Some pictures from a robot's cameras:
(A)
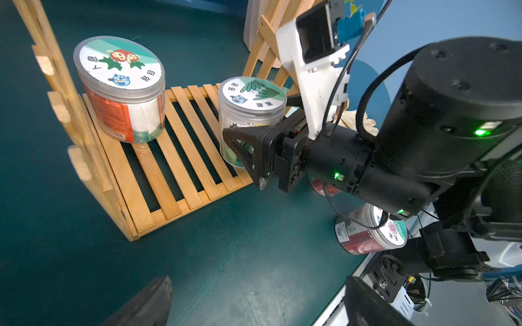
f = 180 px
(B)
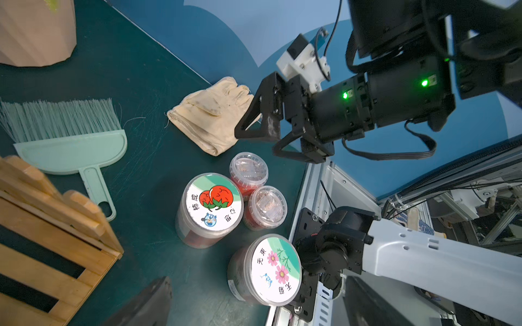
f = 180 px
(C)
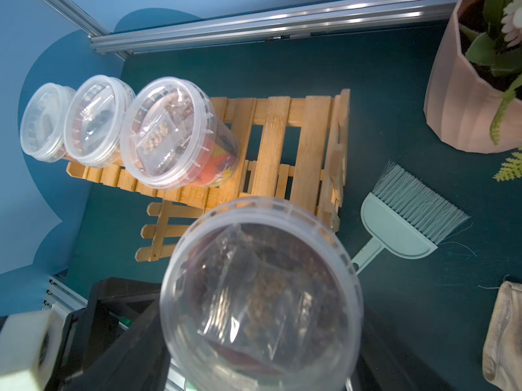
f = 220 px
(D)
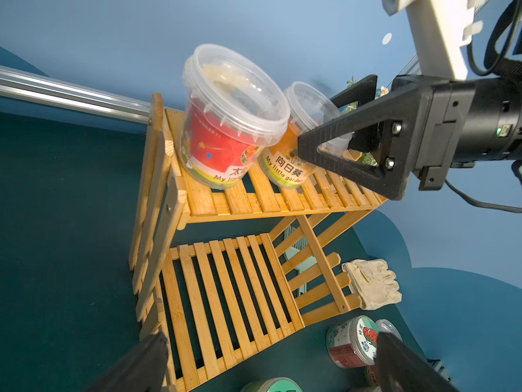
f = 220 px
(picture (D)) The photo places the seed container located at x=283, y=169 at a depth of 7.8 inches.
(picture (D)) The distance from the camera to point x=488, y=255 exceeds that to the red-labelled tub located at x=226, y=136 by 14.9 inches.
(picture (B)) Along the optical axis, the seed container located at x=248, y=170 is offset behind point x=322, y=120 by 4.1 inches.
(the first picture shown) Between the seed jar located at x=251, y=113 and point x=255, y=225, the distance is 6.6 inches.
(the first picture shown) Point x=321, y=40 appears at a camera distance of 5.6 inches.
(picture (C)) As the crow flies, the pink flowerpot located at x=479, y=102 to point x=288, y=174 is 9.1 inches.
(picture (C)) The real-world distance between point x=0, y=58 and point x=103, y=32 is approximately 10.1 inches.
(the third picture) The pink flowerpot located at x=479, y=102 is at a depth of 9.4 inches.
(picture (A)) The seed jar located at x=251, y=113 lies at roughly 8.2 inches from the camera.
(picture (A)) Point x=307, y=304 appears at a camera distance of 11.1 inches.
